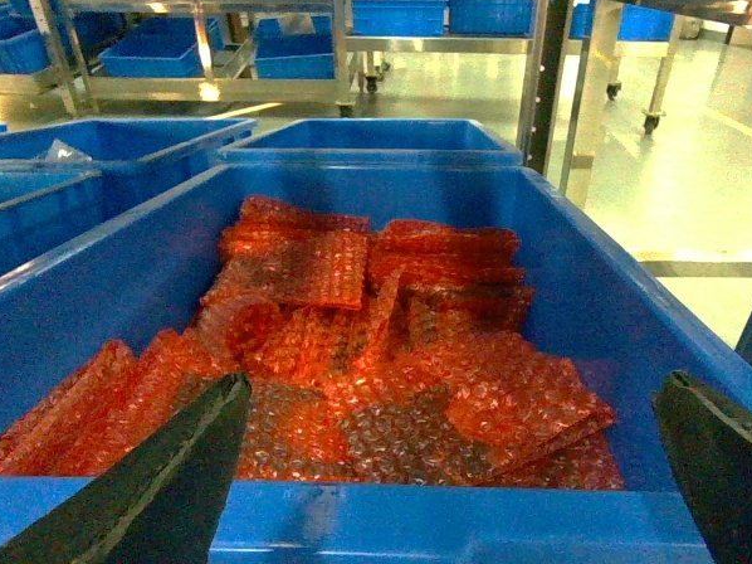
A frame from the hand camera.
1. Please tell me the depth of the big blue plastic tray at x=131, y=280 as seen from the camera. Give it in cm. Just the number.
35.9
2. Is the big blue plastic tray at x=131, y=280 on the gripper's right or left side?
left
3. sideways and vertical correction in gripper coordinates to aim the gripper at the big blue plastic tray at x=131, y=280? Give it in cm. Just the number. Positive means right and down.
-20.6, 11.4
